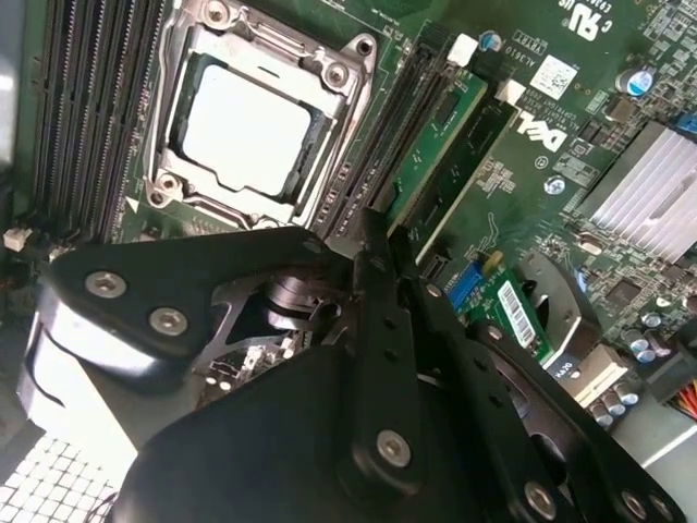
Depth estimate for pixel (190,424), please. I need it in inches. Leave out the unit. 2.5
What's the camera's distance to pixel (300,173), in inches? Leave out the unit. 6.9
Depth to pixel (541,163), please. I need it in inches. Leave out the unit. 6.8
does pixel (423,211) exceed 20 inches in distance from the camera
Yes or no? No.
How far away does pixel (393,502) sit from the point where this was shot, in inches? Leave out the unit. 2.4
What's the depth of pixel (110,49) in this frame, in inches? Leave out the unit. 6.3
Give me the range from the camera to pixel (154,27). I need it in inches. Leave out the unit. 6.1
